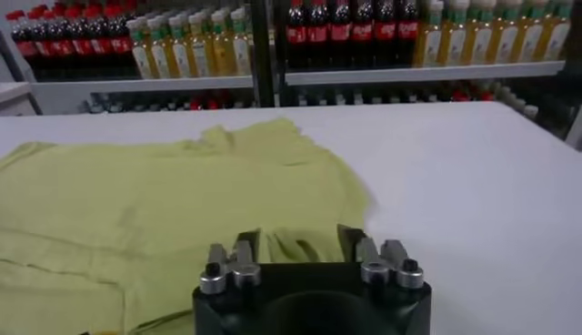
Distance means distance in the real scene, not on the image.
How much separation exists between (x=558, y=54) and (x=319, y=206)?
1082 mm

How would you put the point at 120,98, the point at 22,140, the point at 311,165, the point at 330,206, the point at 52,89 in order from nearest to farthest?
1. the point at 330,206
2. the point at 311,165
3. the point at 22,140
4. the point at 52,89
5. the point at 120,98

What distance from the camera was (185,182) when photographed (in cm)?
38.1

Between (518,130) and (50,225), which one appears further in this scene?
(518,130)

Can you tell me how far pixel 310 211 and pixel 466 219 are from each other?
0.16 meters

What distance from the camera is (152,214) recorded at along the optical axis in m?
0.33

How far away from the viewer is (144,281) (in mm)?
256

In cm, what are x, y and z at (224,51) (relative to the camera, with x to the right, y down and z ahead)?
(-24.1, -41.0, 103.3)

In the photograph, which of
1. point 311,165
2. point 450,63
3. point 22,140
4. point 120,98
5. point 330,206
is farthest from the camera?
point 120,98

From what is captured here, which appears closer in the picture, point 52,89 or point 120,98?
point 52,89

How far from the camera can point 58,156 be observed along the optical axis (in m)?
0.46

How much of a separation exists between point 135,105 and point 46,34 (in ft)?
1.21

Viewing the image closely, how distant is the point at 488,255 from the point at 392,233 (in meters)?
0.08

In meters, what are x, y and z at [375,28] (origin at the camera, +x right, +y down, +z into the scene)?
(0.257, -0.453, 0.956)

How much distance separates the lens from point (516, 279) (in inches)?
9.45

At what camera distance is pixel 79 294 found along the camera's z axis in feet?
0.82

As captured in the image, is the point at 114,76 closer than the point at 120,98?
Yes

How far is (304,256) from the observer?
0.918 ft

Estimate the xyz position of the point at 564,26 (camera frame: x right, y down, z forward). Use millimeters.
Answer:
(807, -431, 898)

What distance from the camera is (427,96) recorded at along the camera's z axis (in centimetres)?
117.1

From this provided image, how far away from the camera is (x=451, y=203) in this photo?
321 millimetres

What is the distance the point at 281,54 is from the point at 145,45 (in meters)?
0.48

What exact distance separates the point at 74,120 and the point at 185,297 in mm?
526
